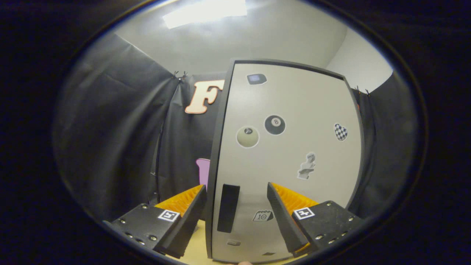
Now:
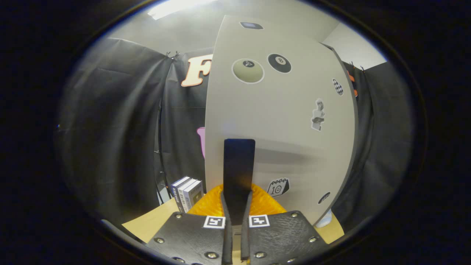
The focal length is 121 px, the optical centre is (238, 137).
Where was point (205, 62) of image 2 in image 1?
[211, 88]
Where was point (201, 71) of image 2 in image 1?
[206, 98]
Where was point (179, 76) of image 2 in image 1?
[183, 100]
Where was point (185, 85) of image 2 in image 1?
[188, 112]
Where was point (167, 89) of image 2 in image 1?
[170, 112]
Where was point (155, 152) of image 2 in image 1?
[151, 174]
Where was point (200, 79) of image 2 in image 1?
[205, 107]
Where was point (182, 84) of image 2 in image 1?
[186, 110]
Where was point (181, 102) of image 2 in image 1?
[183, 129]
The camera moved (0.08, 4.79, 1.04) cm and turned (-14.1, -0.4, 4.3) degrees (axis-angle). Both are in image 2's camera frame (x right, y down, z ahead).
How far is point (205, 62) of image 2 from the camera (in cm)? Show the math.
In image 1: (211, 88)
Lens distortion: too large to triangulate
Estimated depth ≈ 65.2 cm
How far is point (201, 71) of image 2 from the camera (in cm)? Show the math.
In image 1: (206, 98)
Lens distortion: too large to triangulate
Estimated depth ≈ 66.3 cm
